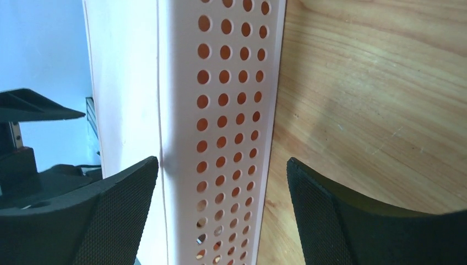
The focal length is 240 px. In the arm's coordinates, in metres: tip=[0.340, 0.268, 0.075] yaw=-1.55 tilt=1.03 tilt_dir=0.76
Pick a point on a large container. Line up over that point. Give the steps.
Large container: at (185, 54)
Where the gripper would land: (278, 147)
Gap right in the image ≈ -0.003 m
Gap up in the image ≈ 0.063 m
Image right, in the arm's axes = (cos(yaw), sin(yaw)) = (cos(-1.55), sin(-1.55)) = (0.021, -1.000)
Image up, in the arm's axes = (-sin(yaw), cos(yaw)) = (1.000, 0.021)
Move = gap right × image right + gap up × image up = -0.003 × (0.021, -1.000) + 0.063 × (1.000, 0.021) = (0.063, 0.004) m
Target = tip + move = (0.340, 0.268) + (0.063, 0.004) = (0.403, 0.272) m
Distance to move = √(0.063² + 0.004²) = 0.063 m
Already lined up (within 0.02 m)? 0.063 ≥ 0.02, so no
